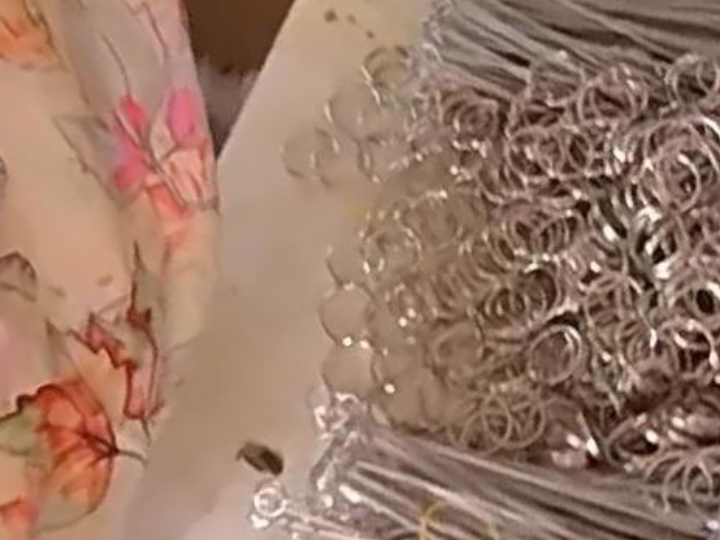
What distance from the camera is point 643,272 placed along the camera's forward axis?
408mm

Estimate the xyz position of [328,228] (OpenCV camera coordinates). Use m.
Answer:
(-0.012, -0.017, 0.456)

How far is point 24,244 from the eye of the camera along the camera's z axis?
0.273m

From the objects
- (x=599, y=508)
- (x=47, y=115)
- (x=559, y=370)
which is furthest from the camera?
(x=559, y=370)

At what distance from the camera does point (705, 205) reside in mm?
401

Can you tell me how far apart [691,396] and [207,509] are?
0.614 feet

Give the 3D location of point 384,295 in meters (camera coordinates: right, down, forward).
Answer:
(0.011, 0.010, 0.436)

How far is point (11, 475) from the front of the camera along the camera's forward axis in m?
0.267

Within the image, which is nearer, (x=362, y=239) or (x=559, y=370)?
(x=559, y=370)

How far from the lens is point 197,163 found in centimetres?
31.1

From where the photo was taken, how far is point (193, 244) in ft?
1.052

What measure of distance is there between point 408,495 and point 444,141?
0.160 meters

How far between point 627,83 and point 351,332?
0.156 m

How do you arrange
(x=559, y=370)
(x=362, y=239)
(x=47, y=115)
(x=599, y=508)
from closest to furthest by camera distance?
(x=47, y=115), (x=599, y=508), (x=559, y=370), (x=362, y=239)

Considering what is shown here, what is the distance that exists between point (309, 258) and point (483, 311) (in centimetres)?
7.7

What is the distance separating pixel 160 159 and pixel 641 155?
0.671 feet

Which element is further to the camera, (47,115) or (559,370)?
(559,370)

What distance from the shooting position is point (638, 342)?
15.65 inches

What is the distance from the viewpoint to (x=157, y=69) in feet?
0.956

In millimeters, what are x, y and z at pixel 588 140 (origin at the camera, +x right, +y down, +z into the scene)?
(96, -55, 434)

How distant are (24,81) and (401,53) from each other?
25.0 centimetres

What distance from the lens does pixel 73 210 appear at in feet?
0.916

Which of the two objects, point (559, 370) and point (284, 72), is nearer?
point (559, 370)
